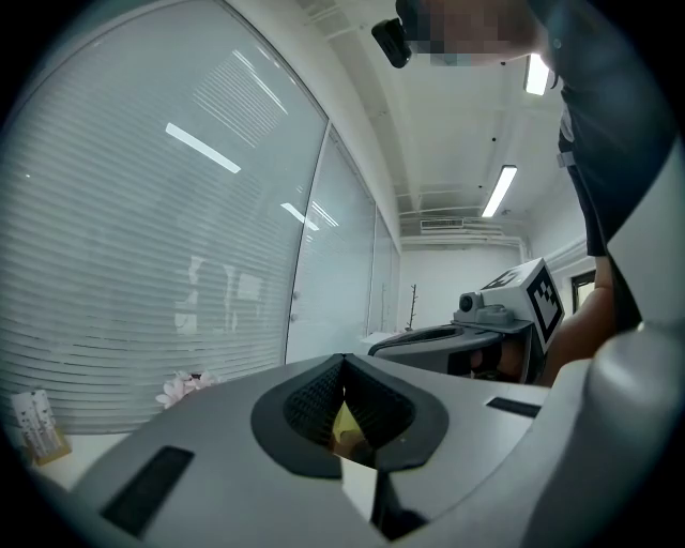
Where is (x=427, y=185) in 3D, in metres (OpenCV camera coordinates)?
(1.552, -1.630, 2.530)

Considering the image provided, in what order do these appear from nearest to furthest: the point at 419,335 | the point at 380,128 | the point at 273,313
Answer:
the point at 419,335
the point at 273,313
the point at 380,128

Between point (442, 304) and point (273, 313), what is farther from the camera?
point (442, 304)

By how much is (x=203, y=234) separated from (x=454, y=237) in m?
3.75

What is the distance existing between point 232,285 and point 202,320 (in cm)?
13.8

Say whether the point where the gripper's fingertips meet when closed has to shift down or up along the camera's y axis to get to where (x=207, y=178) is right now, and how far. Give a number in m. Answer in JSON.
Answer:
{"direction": "up", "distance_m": 0.333}

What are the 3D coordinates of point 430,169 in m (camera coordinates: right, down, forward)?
(1.454, -1.736, 2.190)

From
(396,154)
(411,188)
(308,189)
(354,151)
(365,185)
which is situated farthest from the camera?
(411,188)

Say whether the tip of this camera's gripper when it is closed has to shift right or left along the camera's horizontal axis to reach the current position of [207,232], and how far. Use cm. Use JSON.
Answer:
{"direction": "left", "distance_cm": 38.7}

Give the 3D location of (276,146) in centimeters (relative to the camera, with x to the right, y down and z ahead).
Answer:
(-27.6, -54.4, 54.8)

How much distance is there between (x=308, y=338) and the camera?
74.6cm

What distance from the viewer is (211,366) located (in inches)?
14.39

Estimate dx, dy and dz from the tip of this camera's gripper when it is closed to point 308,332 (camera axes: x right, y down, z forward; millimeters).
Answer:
(-170, 225, 640)

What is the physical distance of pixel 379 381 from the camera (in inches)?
2.70

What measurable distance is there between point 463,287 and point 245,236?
12.169 feet

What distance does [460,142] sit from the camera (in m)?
1.58

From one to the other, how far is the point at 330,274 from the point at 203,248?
0.65 meters

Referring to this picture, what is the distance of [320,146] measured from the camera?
812mm

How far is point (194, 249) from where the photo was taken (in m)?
0.34

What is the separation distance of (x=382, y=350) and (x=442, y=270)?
3680 millimetres

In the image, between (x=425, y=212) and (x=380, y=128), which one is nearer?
(x=380, y=128)

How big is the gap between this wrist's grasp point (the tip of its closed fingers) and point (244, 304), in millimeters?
503

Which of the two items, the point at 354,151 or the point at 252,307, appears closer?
the point at 252,307

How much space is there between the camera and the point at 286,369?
7.7 cm

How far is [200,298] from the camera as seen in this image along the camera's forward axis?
36.0 centimetres

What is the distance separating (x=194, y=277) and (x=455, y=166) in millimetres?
3241

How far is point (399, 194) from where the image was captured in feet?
9.71
